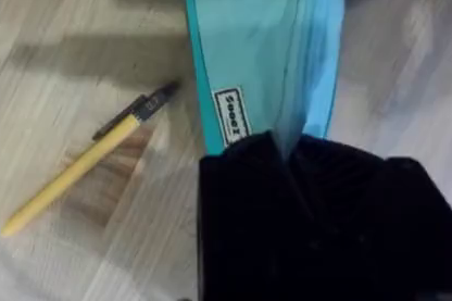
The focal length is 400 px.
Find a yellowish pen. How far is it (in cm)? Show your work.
Location: (121, 127)
Edges: (1, 233), (169, 84)
Span in pixels = sqrt((169 - 1)**2 + (233 - 84)**2) = 225 px
True span ~ 14.4 cm
Depth = focal length * true span / span in pixels = 400 * 14.4 / 225 = 25.6 cm
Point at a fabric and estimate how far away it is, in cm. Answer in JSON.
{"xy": [241, 1], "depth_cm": 23.1}
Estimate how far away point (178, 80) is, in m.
0.265
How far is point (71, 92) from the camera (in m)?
0.259
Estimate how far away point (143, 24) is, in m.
0.262
